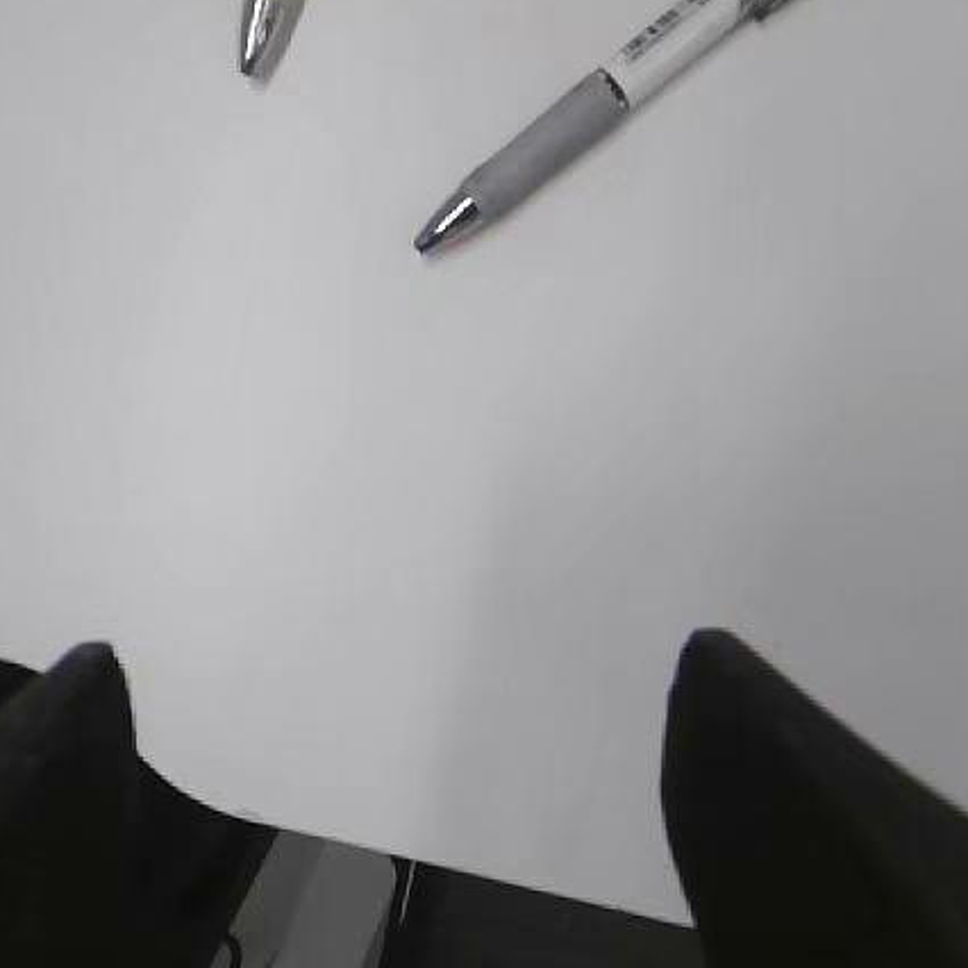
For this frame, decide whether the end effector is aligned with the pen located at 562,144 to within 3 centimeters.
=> No
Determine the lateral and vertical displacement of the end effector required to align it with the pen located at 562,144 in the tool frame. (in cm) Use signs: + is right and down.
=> 3.7, -4.2
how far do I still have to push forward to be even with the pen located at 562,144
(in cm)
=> 14.7
